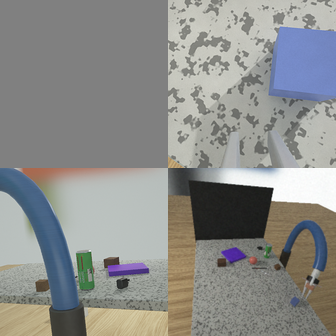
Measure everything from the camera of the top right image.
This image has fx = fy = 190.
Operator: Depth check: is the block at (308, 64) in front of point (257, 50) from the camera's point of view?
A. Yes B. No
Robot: A
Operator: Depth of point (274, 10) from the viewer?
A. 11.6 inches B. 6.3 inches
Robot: B
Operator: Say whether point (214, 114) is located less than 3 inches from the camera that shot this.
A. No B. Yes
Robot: A
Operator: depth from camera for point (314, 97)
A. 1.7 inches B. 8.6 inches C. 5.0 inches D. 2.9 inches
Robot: C
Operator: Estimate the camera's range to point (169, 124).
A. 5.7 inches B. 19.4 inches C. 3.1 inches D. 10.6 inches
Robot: A
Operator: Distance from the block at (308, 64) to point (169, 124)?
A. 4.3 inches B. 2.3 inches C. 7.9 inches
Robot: A
